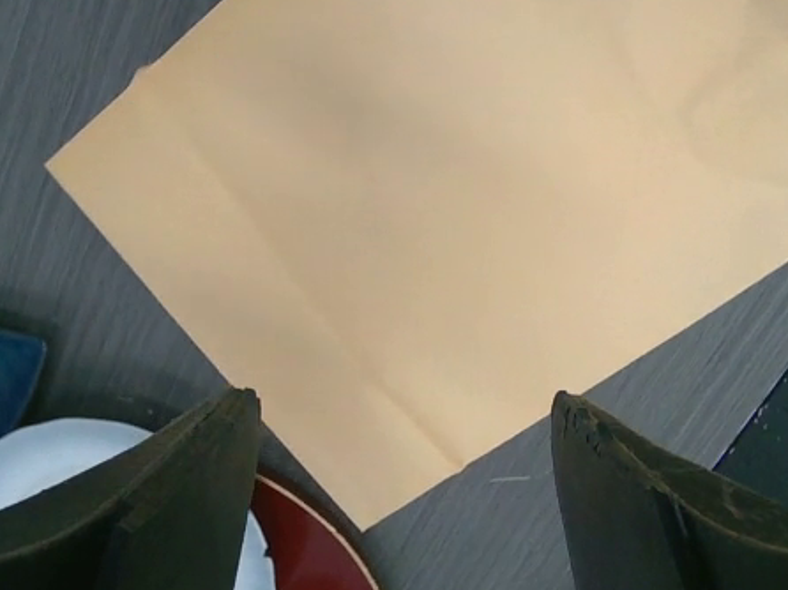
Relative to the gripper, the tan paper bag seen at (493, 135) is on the right.
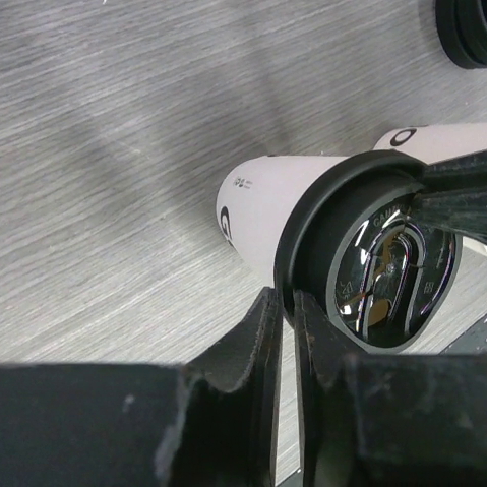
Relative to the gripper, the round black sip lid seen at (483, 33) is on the right.
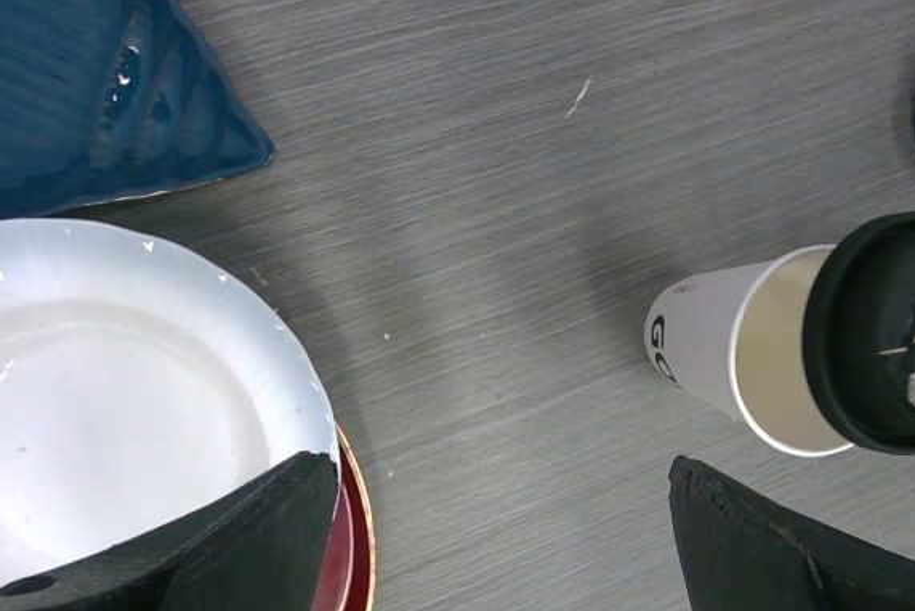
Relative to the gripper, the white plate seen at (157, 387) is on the left.
